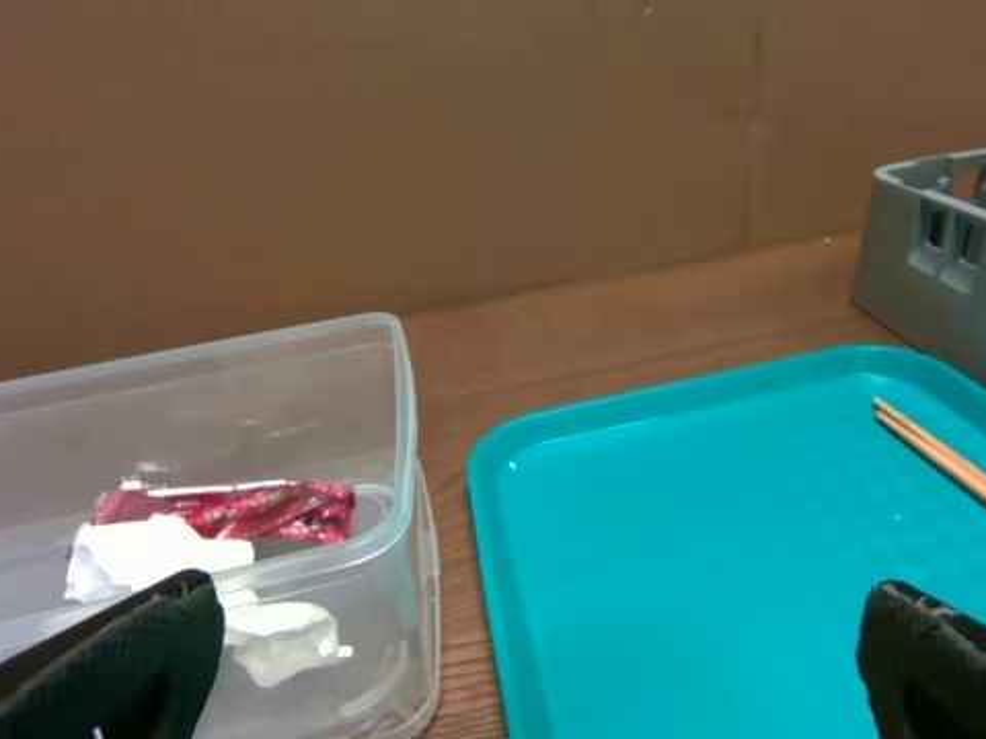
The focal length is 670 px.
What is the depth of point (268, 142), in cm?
52.0
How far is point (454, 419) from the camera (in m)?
0.45
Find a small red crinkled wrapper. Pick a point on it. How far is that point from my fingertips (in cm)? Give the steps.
Where the fingertips would meet: at (537, 607), depth ≈ 9.5 cm
Small red crinkled wrapper: at (276, 510), depth ≈ 32.9 cm
Ahead = object depth − fingertip depth = 32.9 − 9.5 = 23.4 cm
Right of the fingertips ≈ -13.1 cm
Down from the fingertips ≈ 3.5 cm
Total distance = √(ahead² + right² + down²) = √(23.4² + (-13.1)² + 3.5²) = 27.0 cm
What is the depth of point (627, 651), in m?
0.28
